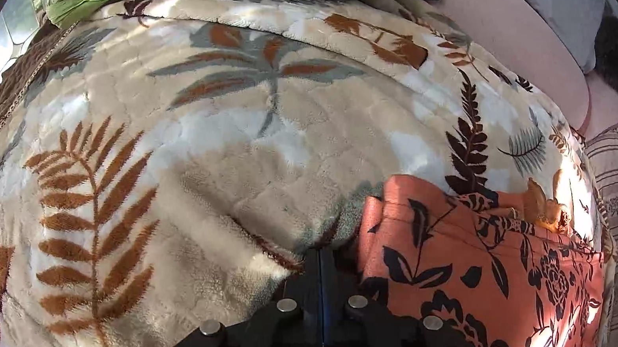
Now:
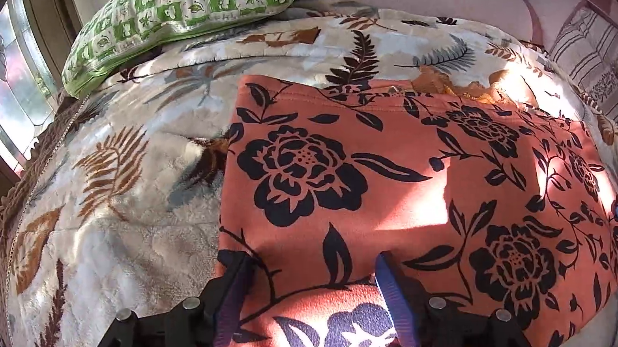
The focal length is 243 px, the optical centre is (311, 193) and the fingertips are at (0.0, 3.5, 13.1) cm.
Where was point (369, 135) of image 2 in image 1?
[499, 306]
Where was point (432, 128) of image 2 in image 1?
[534, 292]
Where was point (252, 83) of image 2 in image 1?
[418, 200]
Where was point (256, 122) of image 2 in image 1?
[408, 281]
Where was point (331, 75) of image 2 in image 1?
[451, 150]
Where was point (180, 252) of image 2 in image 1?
out of view
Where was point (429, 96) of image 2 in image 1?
[534, 232]
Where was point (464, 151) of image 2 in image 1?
[543, 324]
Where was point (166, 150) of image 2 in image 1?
[202, 244]
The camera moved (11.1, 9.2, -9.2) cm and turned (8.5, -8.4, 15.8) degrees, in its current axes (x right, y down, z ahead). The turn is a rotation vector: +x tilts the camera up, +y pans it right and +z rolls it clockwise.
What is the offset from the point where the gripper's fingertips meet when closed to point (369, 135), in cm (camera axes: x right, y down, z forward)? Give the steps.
In image 1: (499, 306)
Lens distortion: too large to triangulate
Estimated depth ≈ 16.8 cm
Right of the camera ≈ 4.2 cm
Down from the camera ≈ -4.2 cm
Offset = (right, down, depth) − fingertips = (4.2, -4.2, 16.8) − (0.0, 3.5, 13.1) = (4.2, -7.7, 3.7) cm
Would closing now pinch that exact spot? no
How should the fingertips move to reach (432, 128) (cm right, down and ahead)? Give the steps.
In image 1: (534, 292)
Lens distortion: too large to triangulate
Estimated depth ≈ 17.1 cm
Right of the camera ≈ 9.7 cm
Down from the camera ≈ -5.2 cm
Offset = (right, down, depth) − fingertips = (9.7, -5.2, 17.1) − (0.0, 3.5, 13.1) = (9.7, -8.7, 4.0) cm
Would closing now pinch that exact spot? no
